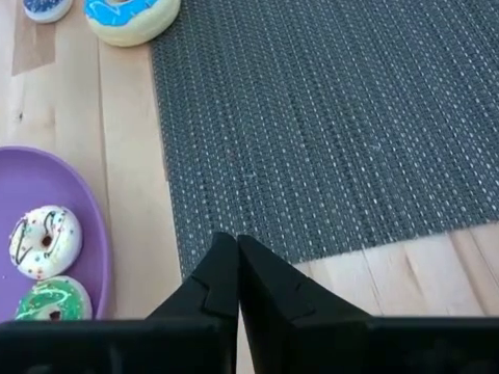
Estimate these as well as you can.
Q1. Which one is more distant from the lens: the green-iced donut at pixel x=55, y=301 or the blue-iced donut at pixel x=130, y=21?
A1. The blue-iced donut.

Q2. Would the white-iced donut at pixel x=47, y=237 go between two walls 6.5 cm apart?
A2. Yes.

Q3. Say how far the blue-iced donut at pixel x=130, y=21 is from the white-iced donut at pixel x=47, y=237.
A3. 17.2 cm.

Q4. What's the range from the camera to the white-iced donut at pixel x=47, y=237?
A4. 21.7 cm.

